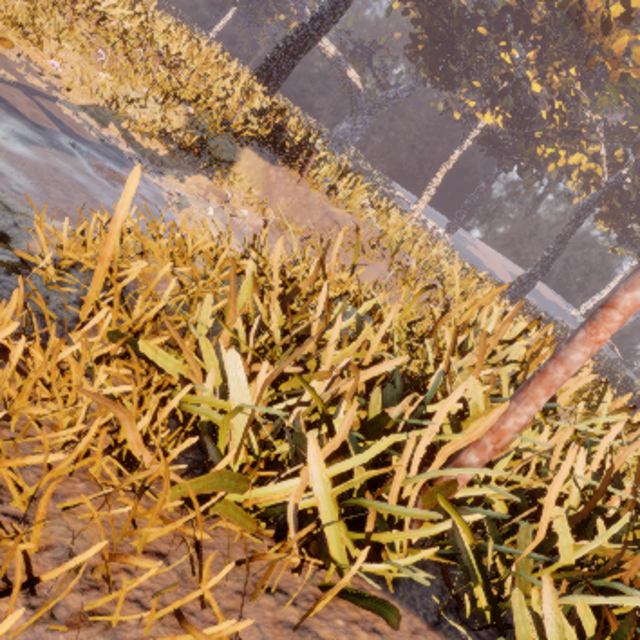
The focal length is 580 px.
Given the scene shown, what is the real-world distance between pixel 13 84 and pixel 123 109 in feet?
8.46

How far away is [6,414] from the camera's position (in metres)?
2.48

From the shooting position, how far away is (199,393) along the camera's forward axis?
3.58 m

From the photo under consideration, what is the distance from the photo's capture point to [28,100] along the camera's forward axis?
10536 millimetres

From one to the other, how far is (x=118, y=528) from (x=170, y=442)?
109 cm

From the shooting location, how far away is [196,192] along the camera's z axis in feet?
43.1

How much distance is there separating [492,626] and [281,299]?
3388mm

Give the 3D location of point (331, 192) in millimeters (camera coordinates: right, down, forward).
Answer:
(395, -3301, 15954)

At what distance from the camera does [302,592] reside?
2737mm

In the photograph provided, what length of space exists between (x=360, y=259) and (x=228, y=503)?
40.3ft

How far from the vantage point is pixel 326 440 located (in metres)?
3.37

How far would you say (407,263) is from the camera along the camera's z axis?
1362cm

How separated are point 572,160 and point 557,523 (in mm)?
49702

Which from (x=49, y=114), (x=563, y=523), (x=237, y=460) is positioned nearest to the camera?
(x=237, y=460)

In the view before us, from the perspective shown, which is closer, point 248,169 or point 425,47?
point 248,169

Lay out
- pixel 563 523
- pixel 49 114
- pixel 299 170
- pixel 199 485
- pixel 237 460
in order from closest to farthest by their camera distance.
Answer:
pixel 199 485 < pixel 237 460 < pixel 563 523 < pixel 49 114 < pixel 299 170

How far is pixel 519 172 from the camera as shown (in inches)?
2107

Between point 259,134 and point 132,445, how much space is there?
13.4 metres

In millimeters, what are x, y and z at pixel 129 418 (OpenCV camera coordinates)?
(-836, 453, 2636)

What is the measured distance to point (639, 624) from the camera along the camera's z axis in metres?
2.90

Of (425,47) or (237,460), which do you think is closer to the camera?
(237,460)

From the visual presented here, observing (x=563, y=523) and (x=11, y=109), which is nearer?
(x=563, y=523)

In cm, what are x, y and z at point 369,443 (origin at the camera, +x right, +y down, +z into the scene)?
(32, 79, 355)
